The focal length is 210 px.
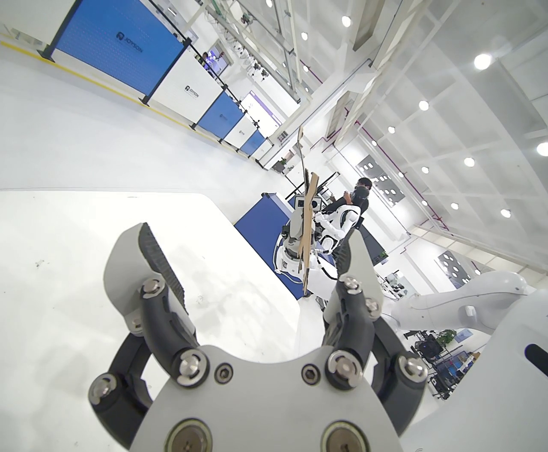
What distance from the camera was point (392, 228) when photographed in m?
6.30

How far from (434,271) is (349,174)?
3909mm

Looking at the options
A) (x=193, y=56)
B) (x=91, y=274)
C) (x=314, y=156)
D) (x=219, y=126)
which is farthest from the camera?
(x=314, y=156)

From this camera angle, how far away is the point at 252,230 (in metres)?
1.24

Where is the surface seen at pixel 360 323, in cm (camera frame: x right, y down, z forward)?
(3.5, 3.4, 7.5)

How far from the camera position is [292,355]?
0.55 meters

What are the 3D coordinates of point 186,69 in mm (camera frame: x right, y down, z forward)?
(-1316, -2659, 3217)

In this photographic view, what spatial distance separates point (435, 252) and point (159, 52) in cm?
788.6

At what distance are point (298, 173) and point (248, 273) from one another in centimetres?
697.5

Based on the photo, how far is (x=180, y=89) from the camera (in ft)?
11.32

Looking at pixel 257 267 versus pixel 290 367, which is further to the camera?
pixel 257 267

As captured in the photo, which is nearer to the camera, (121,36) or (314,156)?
(121,36)

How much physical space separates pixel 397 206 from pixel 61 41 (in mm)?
7841

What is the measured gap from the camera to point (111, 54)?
85.22 inches

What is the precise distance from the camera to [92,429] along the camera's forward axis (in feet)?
0.62

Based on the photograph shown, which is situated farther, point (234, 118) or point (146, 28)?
point (234, 118)

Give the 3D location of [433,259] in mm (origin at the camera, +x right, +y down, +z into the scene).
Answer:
(4975, 822, 5892)

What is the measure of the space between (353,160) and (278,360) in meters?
7.39

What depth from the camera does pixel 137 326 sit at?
0.247 ft

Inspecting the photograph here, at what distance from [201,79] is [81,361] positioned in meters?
4.60

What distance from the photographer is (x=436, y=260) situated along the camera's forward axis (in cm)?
587.3

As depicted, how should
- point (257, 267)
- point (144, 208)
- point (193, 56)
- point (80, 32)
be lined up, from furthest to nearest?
point (193, 56) → point (80, 32) → point (257, 267) → point (144, 208)

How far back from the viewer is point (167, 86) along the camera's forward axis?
3200mm
